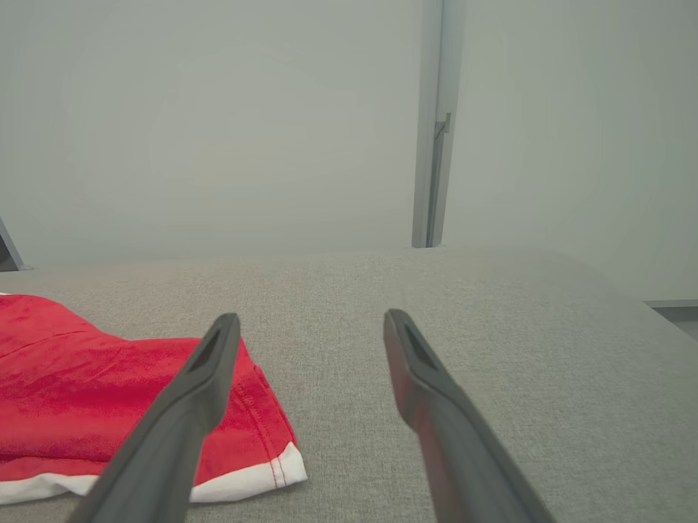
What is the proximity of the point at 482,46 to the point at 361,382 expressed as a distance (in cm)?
65.6

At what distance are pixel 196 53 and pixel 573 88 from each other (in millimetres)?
684

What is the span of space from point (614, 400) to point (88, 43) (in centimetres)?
90.7

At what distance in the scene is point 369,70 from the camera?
67.7 cm

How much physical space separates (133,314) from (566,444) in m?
0.37

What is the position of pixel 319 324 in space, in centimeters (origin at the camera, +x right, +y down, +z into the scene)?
(-2.7, 5.8, 32.1)

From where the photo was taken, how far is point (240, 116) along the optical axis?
0.69 meters

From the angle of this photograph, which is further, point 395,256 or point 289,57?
point 289,57

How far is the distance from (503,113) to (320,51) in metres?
0.36

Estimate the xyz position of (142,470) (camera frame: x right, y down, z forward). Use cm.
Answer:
(-3.5, 3.5, 5.3)

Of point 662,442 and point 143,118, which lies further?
point 143,118

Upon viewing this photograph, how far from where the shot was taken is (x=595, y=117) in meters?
0.73

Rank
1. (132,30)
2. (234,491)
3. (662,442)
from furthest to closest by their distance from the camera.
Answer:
1. (132,30)
2. (662,442)
3. (234,491)

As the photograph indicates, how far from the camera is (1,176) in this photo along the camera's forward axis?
0.72 m

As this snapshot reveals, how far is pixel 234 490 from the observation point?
0.582ft

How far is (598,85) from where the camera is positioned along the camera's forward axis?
2.314 feet

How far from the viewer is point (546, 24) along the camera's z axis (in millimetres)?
661

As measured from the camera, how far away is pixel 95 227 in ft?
2.55

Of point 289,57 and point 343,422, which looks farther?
point 289,57

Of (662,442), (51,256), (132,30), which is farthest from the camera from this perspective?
(51,256)

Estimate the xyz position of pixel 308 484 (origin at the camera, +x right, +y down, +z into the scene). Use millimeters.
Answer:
(-23, 127, 191)

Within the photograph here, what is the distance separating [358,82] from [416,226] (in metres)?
0.31

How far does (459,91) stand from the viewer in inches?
27.56
